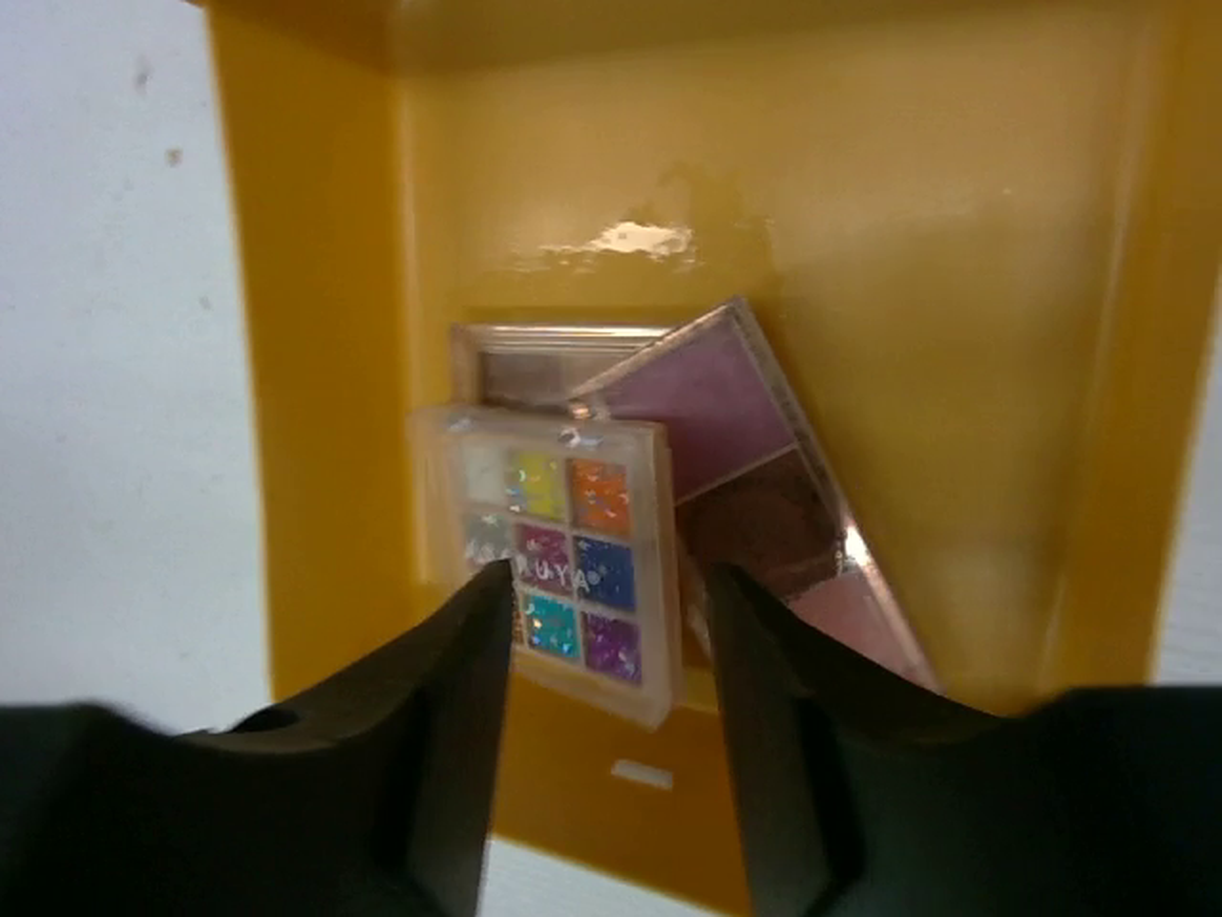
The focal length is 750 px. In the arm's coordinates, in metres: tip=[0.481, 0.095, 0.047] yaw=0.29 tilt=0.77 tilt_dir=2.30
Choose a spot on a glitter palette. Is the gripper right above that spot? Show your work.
Glitter palette: pixel (562, 497)
Going straight down, the gripper lands at: (647, 554)
Offset right in the picture: about -0.021 m
Offset up in the picture: about 0.010 m
Picture right, in the arm's axes = (cos(yaw), sin(yaw)) = (cos(0.29), sin(0.29)) = (0.958, 0.286)
Picture up, in the arm's axes = (-sin(yaw), cos(yaw)) = (-0.286, 0.958)
Move = offset right * picture right + offset up * picture up = -0.021 * (0.958, 0.286) + 0.010 * (-0.286, 0.958) = (-0.023, 0.004) m
Target = tip + move = (0.481, 0.095) + (-0.023, 0.004) = (0.458, 0.099) m
Distance to move = sqrt((-0.023)^2 + 0.004^2) = 0.023 m
Lined up (within 0.02 m)? 0.023 >= 0.02, so no
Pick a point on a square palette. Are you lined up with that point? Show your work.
Square palette: pixel (760, 501)
Going straight down, the gripper lands at: (647, 554)
Offset right in the picture: about 0.020 m
Offset up in the picture: about 0.009 m
Picture right, in the arm's axes = (cos(yaw), sin(yaw)) = (cos(0.29), sin(0.29)) = (0.958, 0.286)
Picture up, in the arm's axes = (-sin(yaw), cos(yaw)) = (-0.286, 0.958)
Move = offset right * picture right + offset up * picture up = 0.020 * (0.958, 0.286) + 0.009 * (-0.286, 0.958) = (0.017, 0.014) m
Target = tip + move = (0.481, 0.095) + (0.017, 0.014) = (0.498, 0.109) m
Distance to move = sqrt(0.017^2 + 0.014^2) = 0.022 m
Lined up (within 0.02 m)? 0.022 >= 0.02, so no
